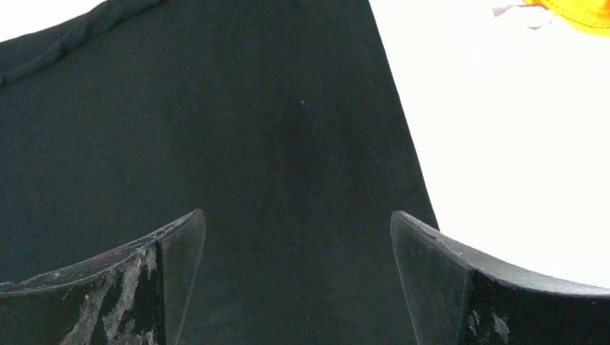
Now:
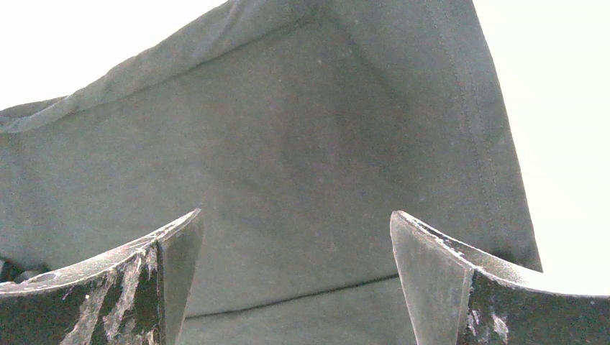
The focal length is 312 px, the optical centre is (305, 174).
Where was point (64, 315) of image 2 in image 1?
on the gripper
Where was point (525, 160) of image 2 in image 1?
hidden
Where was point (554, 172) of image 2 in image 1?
hidden
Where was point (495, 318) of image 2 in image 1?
on the gripper
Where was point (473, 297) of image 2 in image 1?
on the gripper
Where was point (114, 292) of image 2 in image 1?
on the gripper
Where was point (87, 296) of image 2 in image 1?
on the gripper
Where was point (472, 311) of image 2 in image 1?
on the gripper
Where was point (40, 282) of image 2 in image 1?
on the gripper
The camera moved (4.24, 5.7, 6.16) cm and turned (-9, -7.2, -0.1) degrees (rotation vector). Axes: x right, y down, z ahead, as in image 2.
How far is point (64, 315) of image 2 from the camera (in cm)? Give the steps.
Same point in image 1: it moves with the camera, so can't triangulate
Estimated depth ≈ 6.1 cm
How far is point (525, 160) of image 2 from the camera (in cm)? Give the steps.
Same point in image 1: hidden, so can't triangulate
Estimated depth ≈ 17.5 cm
